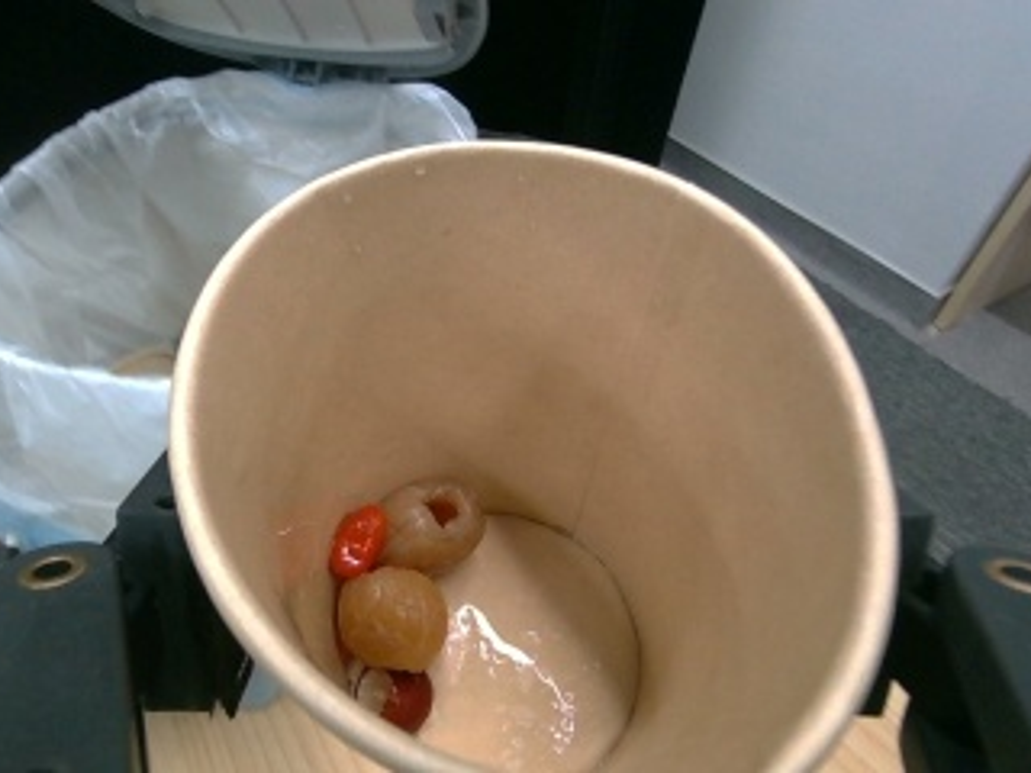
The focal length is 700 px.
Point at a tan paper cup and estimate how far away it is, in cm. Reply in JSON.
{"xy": [504, 317], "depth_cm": 12.3}
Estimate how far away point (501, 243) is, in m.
0.11
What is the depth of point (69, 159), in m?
0.32
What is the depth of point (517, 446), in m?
0.15
